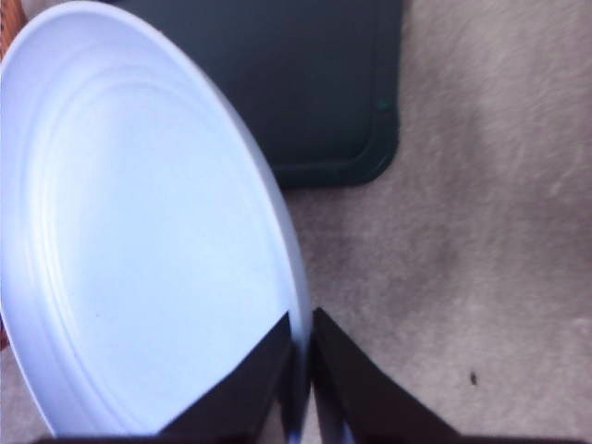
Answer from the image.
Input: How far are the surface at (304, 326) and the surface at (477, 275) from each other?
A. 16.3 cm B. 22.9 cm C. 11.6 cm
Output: C
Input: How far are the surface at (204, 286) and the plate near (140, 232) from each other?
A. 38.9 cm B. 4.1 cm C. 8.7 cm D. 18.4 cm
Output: B
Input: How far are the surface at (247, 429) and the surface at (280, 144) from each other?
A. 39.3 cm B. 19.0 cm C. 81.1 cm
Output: B
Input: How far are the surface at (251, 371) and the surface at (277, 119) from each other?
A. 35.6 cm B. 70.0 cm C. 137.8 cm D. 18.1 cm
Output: D
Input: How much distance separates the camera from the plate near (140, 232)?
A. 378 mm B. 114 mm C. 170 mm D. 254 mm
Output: C
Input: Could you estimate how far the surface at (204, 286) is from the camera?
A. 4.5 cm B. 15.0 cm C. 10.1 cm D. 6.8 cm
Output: B
